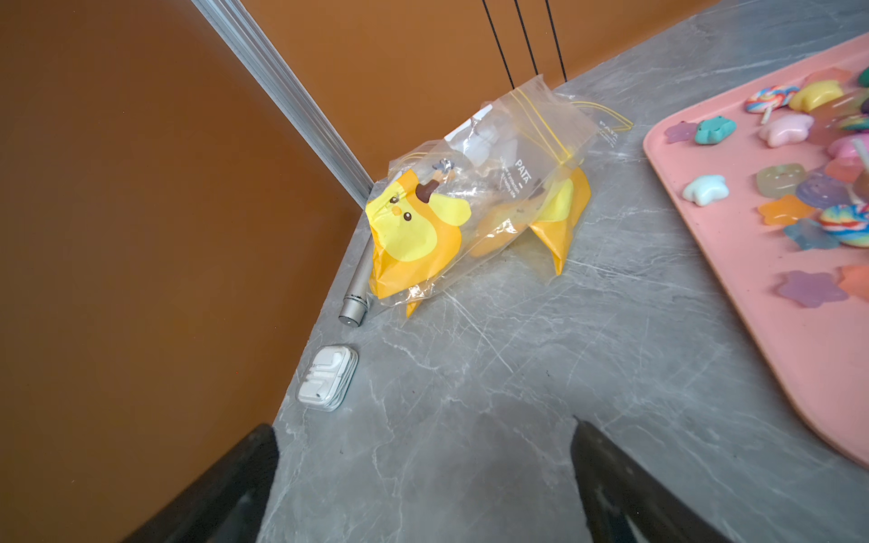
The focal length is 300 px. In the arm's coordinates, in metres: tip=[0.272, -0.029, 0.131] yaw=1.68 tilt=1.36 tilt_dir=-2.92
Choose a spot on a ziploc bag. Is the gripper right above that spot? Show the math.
Ziploc bag: pixel (460, 197)
Spot straight below the gripper: (533, 522)
Gap right in the picture: about 0.012 m, after correcting for the viewing angle (in raw pixels, the point is left of the landing spot)
Gap up in the picture: about 0.205 m
Picture right, in the arm's axes = (cos(yaw), sin(yaw)) = (cos(1.68), sin(1.68)) = (-0.109, 0.994)
Picture up, in the arm's axes = (-sin(yaw), cos(yaw)) = (-0.994, -0.109)
Move = gap right * picture right + gap up * picture up = 0.012 * (-0.109, 0.994) + 0.205 * (-0.994, -0.109) = (-0.205, -0.010) m
New position = tip + move = (0.272, -0.029) + (-0.205, -0.010) = (0.067, -0.039) m
Length of the move = sqrt((-0.205)^2 + (-0.010)^2) = 0.205 m
Lined up (within 0.02 m)? 0.205 >= 0.02, so no
